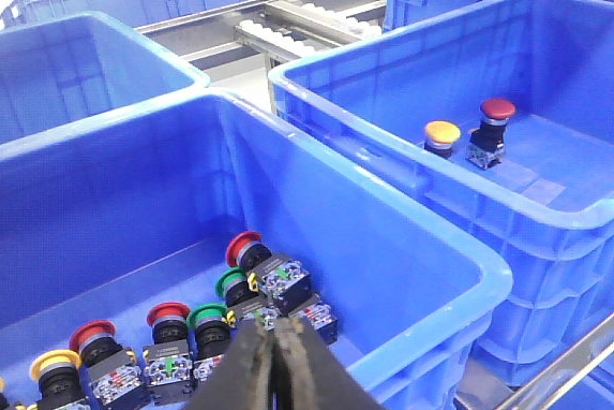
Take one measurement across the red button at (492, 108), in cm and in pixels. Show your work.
Real span ≈ 3.7 cm
Edge pixels: (481, 108), (515, 108)
Apparent span = 515 - 481 = 34 px
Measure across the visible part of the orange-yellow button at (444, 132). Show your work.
Real span ≈ 3.7 cm
Edge pixels: (425, 132), (460, 132)
Apparent span = 460 - 425 = 35 px
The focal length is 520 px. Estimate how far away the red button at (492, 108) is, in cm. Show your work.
Depth = focal length * real span / apparent span = 520 * 3.7 / 34 = 56.6 cm
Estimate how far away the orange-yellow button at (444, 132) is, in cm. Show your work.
Depth = focal length * real span / apparent span = 520 * 3.7 / 35 = 55.0 cm
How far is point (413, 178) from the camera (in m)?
0.38
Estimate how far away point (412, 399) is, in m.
0.29
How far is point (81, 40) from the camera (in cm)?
68.8
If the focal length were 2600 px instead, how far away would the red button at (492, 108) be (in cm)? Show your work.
Depth = focal length * real span / apparent span = 2600 * 3.7 / 34 = 282.9 cm
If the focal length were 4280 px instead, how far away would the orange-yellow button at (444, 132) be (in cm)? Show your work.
Depth = focal length * real span / apparent span = 4280 * 3.7 / 35 = 452.5 cm
